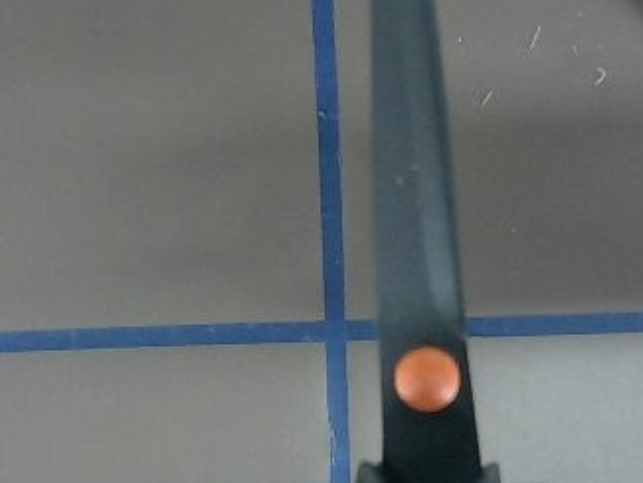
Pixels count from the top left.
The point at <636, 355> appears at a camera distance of 42.8 cm.
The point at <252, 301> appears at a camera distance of 42.6 cm.
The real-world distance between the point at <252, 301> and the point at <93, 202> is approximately 8.5 cm.
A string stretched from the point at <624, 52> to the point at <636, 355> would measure 14.1 cm.
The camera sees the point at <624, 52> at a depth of 41.7 cm.
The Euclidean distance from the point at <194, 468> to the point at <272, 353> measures 6.6 cm.
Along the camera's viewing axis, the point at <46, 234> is 42.4 cm out.
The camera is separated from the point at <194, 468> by 43.2 cm.
